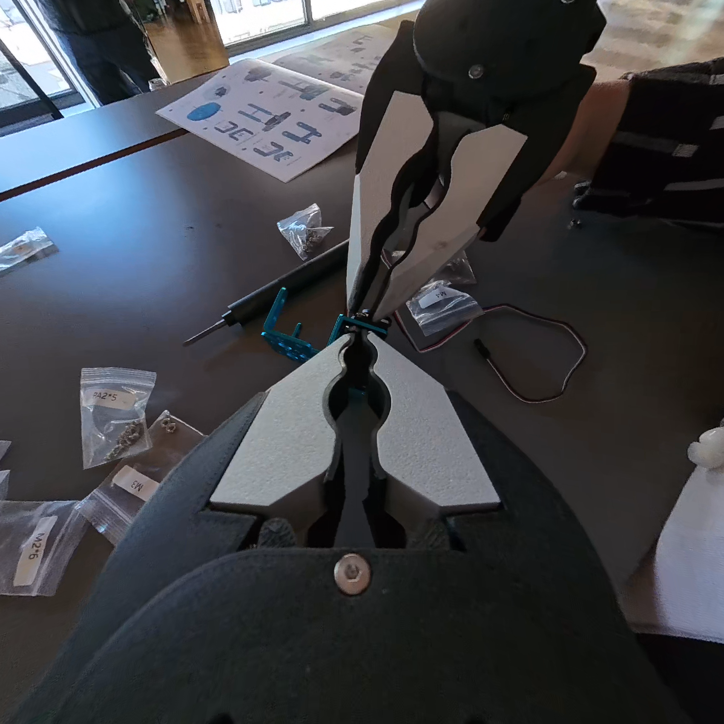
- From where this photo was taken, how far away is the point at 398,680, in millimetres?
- 40mm
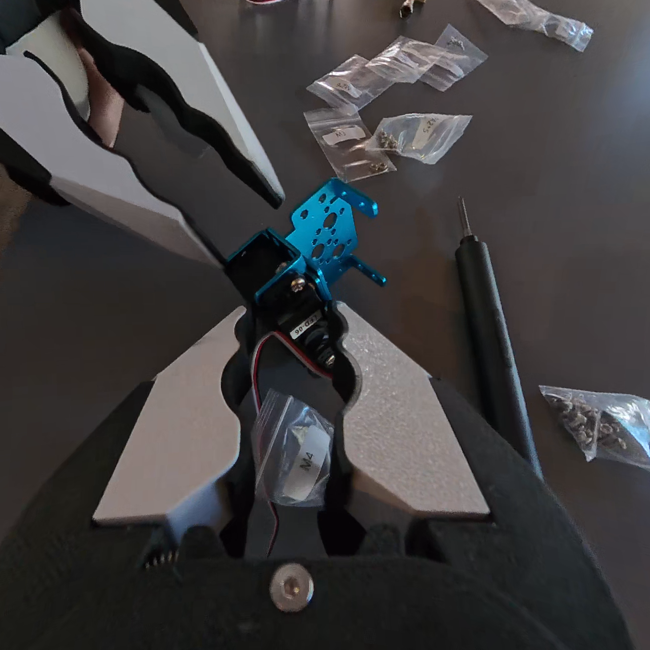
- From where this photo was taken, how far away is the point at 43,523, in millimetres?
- 57mm
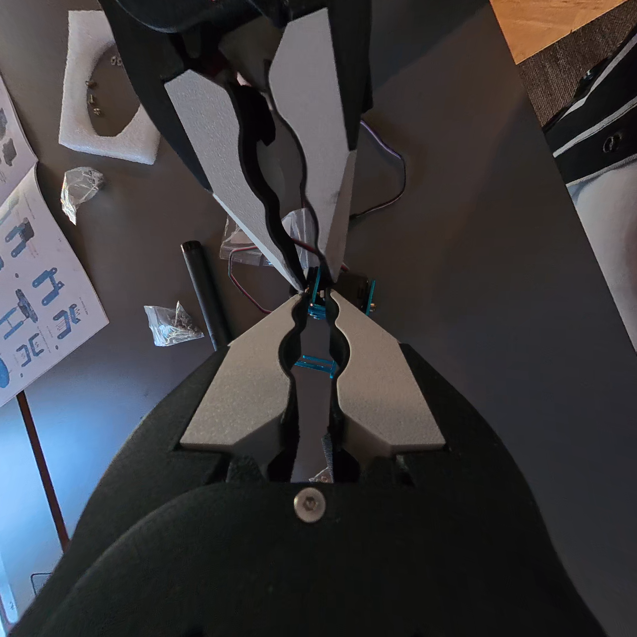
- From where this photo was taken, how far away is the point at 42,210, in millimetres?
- 290mm
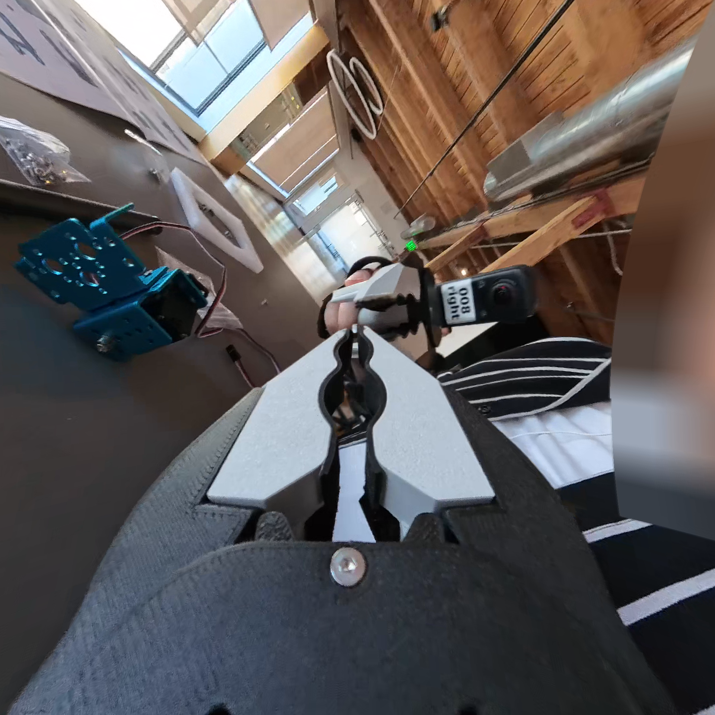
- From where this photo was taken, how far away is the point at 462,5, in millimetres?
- 2875mm
